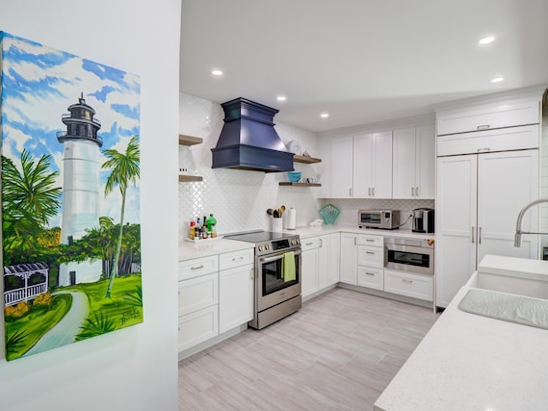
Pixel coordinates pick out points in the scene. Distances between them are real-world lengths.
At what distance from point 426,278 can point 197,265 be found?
119 inches

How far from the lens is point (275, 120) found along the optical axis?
4340 mm

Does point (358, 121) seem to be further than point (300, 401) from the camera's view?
Yes

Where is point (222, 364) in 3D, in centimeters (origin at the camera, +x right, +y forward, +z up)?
(-46, 257, -141)

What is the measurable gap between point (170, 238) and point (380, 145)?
399 centimetres

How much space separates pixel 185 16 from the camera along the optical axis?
6.08ft

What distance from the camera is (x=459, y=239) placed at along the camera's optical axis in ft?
11.7

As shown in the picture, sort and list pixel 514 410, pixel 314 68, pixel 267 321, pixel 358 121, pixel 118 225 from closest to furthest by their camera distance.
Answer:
pixel 514 410, pixel 118 225, pixel 314 68, pixel 267 321, pixel 358 121

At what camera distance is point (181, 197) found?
3.20 metres

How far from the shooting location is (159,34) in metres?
1.20

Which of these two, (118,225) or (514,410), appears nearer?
(514,410)

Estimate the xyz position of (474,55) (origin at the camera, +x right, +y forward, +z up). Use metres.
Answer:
(1.62, 2.37, 1.22)

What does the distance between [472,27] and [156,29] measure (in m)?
2.05

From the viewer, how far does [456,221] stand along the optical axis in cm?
359

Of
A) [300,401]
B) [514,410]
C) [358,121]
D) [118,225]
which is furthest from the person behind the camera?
[358,121]

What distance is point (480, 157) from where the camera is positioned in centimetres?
341

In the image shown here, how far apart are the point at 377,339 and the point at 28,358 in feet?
9.69

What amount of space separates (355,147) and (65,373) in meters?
4.55

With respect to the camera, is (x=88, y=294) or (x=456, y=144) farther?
(x=456, y=144)

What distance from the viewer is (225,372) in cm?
245

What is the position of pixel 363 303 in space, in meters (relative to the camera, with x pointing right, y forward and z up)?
(1.24, 4.04, -1.36)

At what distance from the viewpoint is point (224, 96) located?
334 cm

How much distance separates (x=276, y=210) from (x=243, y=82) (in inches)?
75.3
